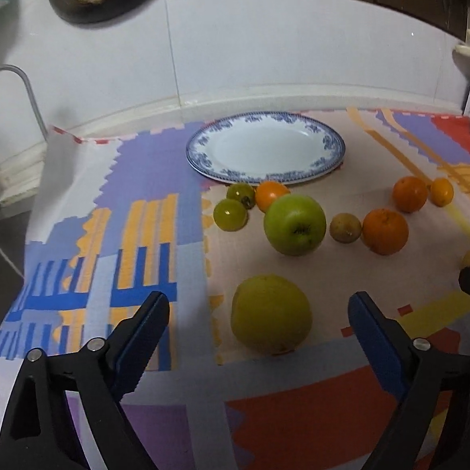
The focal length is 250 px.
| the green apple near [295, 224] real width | 49 millimetres. |
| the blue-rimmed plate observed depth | 334 millimetres. |
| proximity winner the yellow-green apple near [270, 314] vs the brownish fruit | The yellow-green apple. |
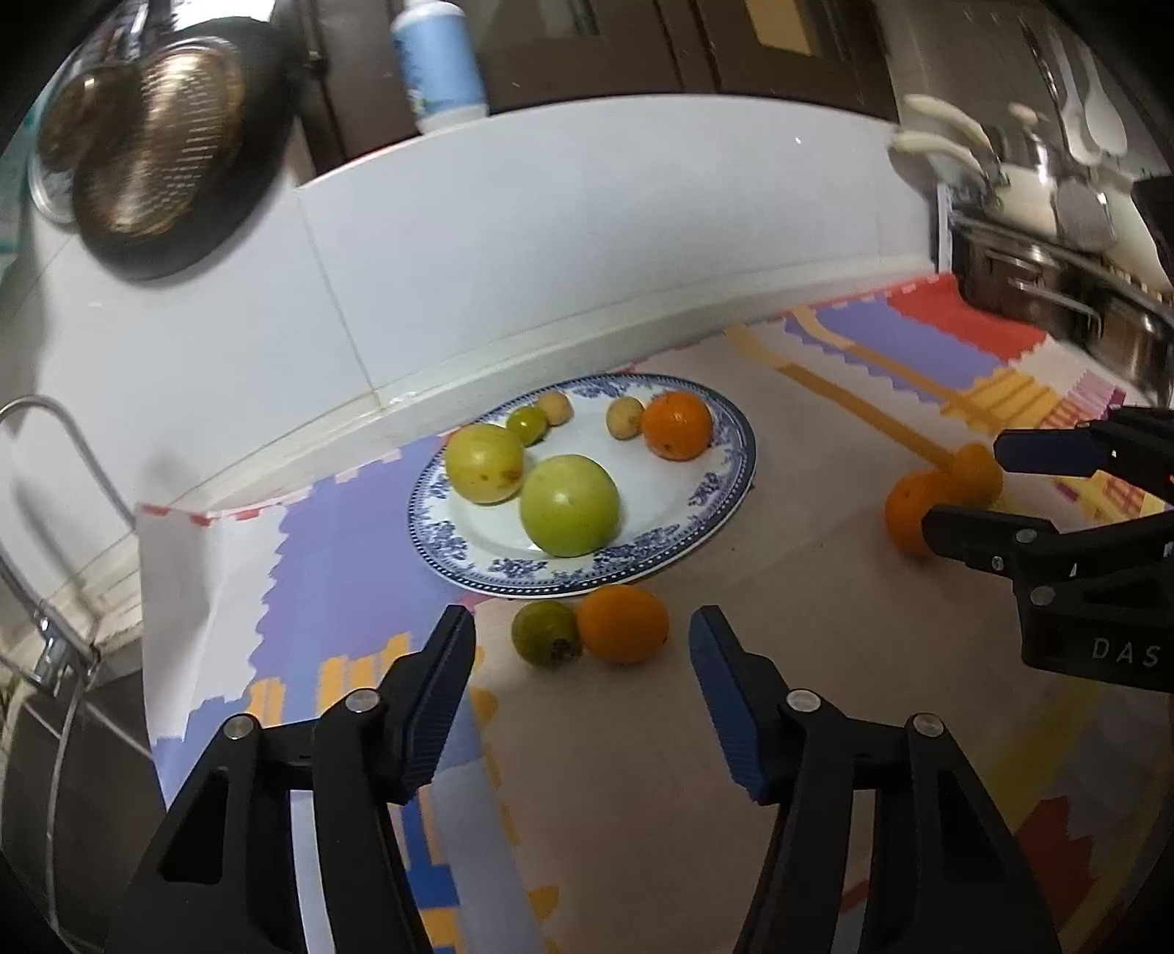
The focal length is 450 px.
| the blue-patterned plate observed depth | 216 millimetres. |
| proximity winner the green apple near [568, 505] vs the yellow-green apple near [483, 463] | The green apple. |
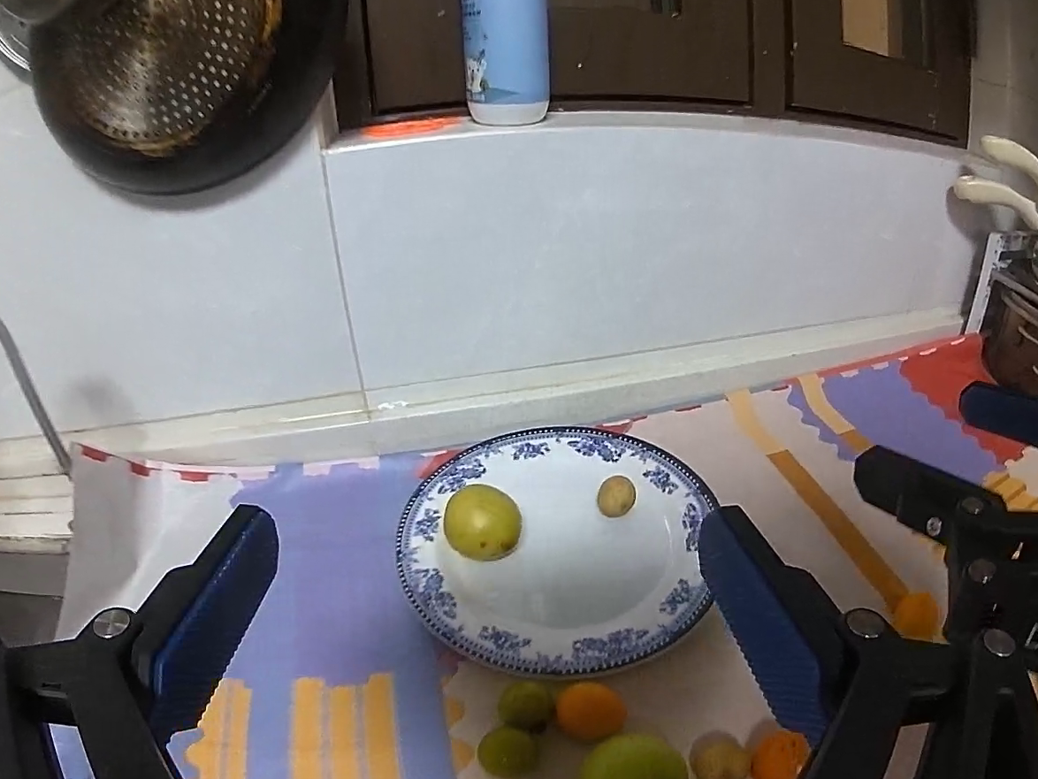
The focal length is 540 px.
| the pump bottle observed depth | 309 millimetres. |
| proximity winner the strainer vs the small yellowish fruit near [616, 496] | The strainer. |
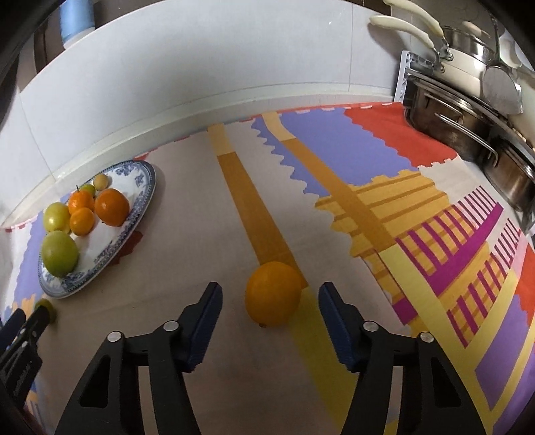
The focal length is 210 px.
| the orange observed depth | 106 millimetres. |
